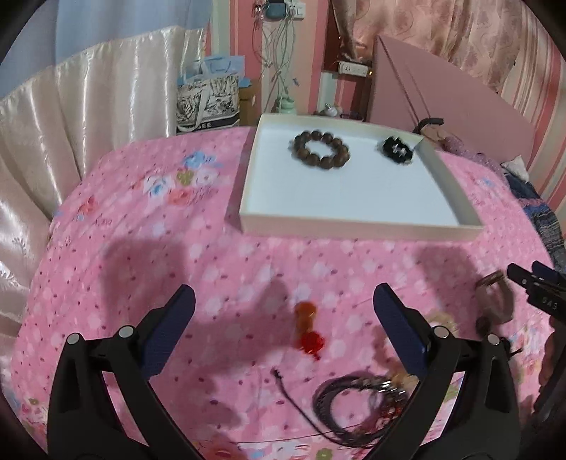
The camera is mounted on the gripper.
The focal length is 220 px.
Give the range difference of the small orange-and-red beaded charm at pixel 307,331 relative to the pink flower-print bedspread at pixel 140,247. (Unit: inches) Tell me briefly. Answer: Something like -1.3 in.
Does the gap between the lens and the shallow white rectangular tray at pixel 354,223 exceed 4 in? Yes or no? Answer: Yes.
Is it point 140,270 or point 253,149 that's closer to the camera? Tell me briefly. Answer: Point 140,270, it seems.
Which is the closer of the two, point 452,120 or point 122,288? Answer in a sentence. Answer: It looks like point 122,288 is nearer.
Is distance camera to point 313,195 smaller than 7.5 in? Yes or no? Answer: No.
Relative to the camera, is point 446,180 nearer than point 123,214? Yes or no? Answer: No.
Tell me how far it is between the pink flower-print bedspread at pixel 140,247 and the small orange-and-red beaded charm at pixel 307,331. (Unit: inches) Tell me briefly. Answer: About 7.3 in.
